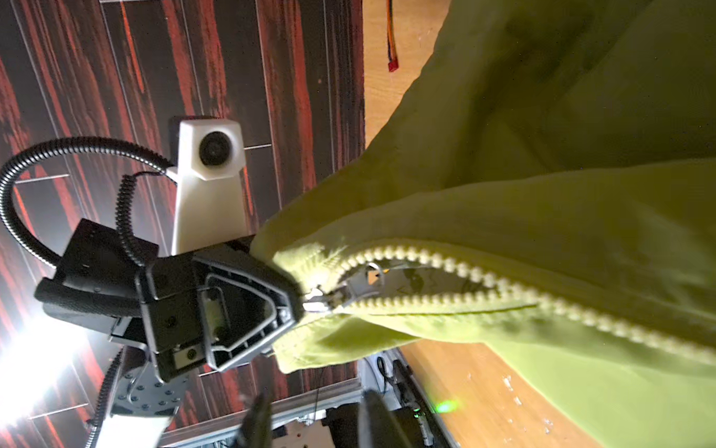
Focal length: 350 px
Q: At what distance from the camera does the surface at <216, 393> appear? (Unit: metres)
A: 0.794 metres
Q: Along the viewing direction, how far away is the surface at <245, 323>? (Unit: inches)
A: 7.6 inches
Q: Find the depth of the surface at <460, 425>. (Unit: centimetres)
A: 46.9 centimetres
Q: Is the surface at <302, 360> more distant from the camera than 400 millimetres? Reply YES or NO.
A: NO
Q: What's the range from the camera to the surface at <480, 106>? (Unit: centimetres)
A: 22.4 centimetres
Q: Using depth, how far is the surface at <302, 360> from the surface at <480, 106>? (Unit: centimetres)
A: 17.2 centimetres
